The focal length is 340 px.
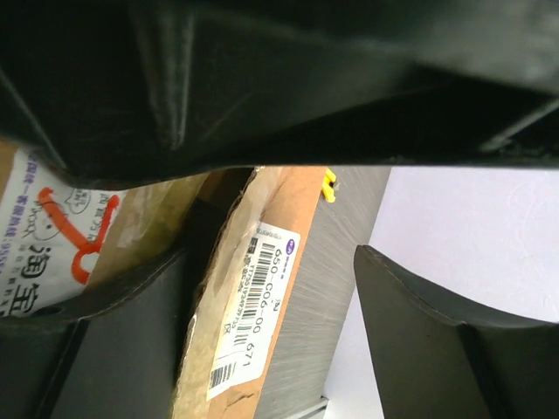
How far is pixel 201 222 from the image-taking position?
0.130 meters

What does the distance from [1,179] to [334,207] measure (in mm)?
439

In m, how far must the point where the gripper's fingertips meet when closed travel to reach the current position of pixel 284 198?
0.026

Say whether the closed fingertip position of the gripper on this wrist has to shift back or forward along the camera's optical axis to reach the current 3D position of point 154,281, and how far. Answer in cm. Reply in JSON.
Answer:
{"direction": "back", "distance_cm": 5.0}

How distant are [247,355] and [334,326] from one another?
0.492m

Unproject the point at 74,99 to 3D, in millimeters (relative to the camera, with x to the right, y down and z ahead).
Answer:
(-30, -16, 49)

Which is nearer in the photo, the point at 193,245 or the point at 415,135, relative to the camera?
the point at 415,135

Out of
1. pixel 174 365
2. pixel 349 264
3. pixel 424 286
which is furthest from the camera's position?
pixel 349 264

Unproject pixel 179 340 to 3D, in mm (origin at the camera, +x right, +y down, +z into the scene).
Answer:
(-37, 48, 125)

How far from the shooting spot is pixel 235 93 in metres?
0.047

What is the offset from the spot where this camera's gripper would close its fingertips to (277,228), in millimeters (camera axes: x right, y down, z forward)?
(1, -9, 12)

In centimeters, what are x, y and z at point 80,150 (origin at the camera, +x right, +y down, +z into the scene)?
(-3.8, -1.1, 6.4)

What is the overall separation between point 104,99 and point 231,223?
0.079m

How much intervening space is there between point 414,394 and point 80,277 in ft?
0.296

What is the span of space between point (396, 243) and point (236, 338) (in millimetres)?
608

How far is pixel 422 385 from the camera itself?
7.9 centimetres

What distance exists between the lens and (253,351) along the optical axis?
167 mm

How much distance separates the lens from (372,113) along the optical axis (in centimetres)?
4.8

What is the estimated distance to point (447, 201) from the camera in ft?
2.268

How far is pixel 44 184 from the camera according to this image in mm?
73

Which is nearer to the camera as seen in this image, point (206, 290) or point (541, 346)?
point (541, 346)

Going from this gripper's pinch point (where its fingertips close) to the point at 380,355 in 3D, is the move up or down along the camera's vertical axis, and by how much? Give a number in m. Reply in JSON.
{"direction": "down", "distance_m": 0.030}

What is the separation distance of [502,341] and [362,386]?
0.686 meters

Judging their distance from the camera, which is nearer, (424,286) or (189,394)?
(424,286)

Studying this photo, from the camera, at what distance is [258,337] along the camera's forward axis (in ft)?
0.549

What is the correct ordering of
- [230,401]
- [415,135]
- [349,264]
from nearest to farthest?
1. [415,135]
2. [230,401]
3. [349,264]

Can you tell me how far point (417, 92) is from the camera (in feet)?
0.150
